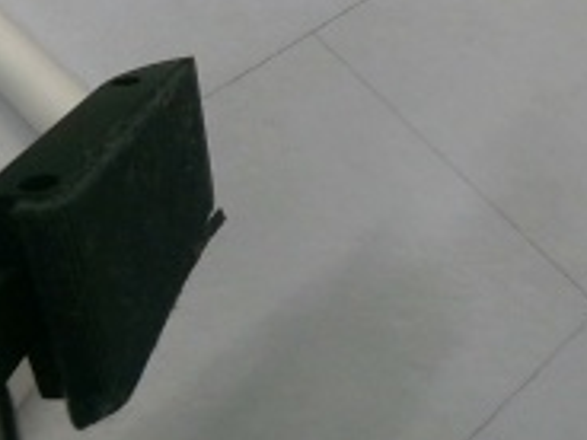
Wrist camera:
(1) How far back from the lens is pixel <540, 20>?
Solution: Approximately 16.4 cm.
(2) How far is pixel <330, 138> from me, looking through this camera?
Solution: 15.4 cm.
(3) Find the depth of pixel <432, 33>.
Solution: Somewhere near 16.5 cm.
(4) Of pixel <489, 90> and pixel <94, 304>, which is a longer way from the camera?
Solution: Looks like pixel <489, 90>.
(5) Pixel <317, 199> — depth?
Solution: Close to 14.8 cm.
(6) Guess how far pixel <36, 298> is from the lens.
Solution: Roughly 7.8 cm.
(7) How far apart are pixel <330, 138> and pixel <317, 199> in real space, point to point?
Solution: Straight line: 1.5 cm.
